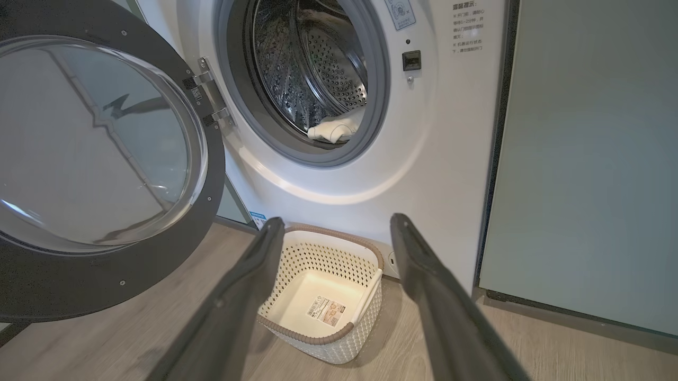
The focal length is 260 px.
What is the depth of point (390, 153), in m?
0.393
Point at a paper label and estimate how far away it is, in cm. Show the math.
Location: (326, 311)
Endpoints: (312, 303), (340, 317)
Size in pixels = √((340 - 312)² + (317 - 303)²) = 31 px
Actual size ≈ 7.1 cm
Distance = focal length · actual size / size in pixels = 260 · 7.1 / 31 = 59.5 cm
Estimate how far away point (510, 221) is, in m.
0.344
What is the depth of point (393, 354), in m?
0.464
